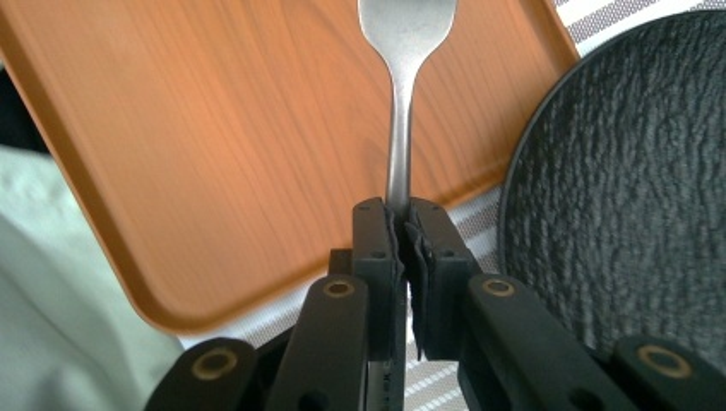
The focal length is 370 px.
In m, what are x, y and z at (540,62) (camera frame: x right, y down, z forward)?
(0.098, -0.079, 0.205)

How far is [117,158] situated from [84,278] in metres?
0.078

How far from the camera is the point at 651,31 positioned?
6.91 inches

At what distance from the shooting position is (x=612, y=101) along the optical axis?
7.19 inches

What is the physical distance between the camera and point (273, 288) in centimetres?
20.7

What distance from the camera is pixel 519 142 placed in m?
0.175

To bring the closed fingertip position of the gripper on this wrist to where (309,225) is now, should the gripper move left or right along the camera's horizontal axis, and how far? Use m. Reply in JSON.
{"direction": "left", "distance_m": 0.038}

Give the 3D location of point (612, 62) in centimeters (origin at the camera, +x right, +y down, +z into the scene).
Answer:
(11.9, -6.8, 17.6)

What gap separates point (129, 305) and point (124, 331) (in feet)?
0.053

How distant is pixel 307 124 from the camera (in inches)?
8.10

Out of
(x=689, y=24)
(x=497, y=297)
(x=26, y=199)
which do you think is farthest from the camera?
(x=26, y=199)

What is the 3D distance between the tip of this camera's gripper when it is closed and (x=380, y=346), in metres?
0.043

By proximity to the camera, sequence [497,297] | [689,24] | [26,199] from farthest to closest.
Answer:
[26,199], [689,24], [497,297]

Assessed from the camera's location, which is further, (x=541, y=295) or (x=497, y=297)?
(x=541, y=295)

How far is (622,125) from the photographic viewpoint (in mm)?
186

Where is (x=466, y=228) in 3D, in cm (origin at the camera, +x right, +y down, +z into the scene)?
(5.8, 1.3, 20.8)

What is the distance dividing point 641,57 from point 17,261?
1.176 feet

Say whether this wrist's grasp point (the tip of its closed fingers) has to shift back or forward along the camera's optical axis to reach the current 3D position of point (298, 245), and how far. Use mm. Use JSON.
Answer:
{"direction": "forward", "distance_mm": 94}

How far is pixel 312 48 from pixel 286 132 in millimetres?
48

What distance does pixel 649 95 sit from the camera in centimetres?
18.4

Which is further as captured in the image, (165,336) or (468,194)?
(165,336)

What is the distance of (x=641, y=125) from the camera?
188mm

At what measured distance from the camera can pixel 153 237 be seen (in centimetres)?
20.7

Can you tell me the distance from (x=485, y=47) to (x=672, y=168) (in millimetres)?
116

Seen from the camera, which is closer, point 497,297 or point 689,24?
point 497,297

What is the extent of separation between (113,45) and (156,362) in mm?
185

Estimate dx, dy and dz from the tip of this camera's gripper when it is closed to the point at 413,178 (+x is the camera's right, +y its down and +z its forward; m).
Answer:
(0.019, -0.021, 0.094)
